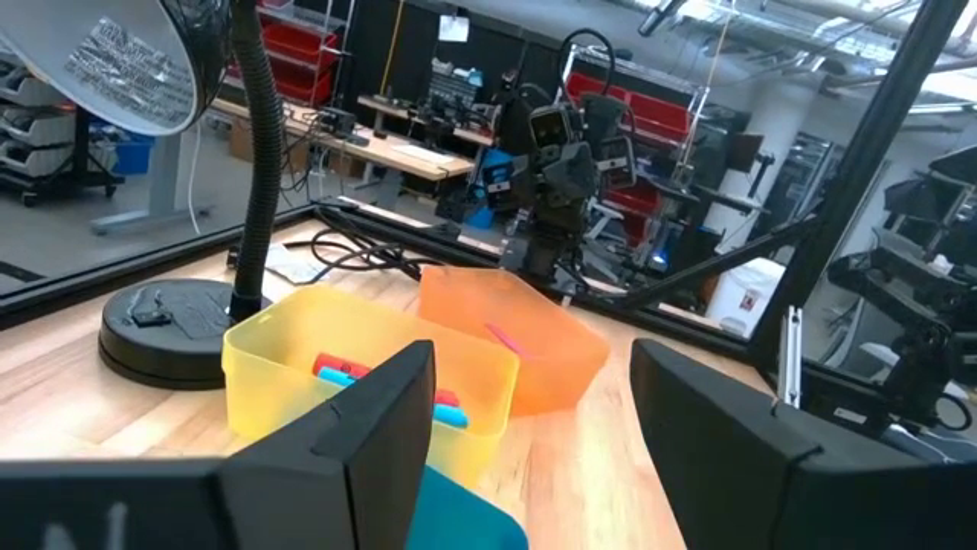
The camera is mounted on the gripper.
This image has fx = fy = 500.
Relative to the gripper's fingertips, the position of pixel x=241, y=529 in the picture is lower.
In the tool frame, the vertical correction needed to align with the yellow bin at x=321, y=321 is 11.8 cm down.
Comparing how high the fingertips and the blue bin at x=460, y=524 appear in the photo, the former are higher.
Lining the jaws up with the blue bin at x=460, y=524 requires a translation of 2.7 cm left and 15.5 cm down.
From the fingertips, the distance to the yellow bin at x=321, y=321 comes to 34.0 cm.
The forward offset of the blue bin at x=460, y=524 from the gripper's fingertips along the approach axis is 10.3 cm.
